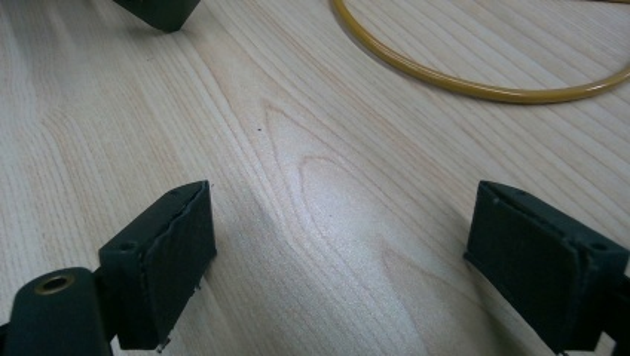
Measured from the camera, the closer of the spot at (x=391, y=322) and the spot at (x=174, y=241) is the spot at (x=174, y=241).
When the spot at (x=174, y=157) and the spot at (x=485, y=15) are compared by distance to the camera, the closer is the spot at (x=174, y=157).
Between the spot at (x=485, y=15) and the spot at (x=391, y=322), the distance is 15.1 centimetres.
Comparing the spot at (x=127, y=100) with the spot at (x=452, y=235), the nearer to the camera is the spot at (x=452, y=235).
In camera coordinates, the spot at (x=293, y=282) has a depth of 9.6 centimetres.
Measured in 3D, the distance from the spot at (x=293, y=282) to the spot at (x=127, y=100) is 10.1 centimetres.
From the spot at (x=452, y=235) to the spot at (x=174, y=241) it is 8.2 centimetres.
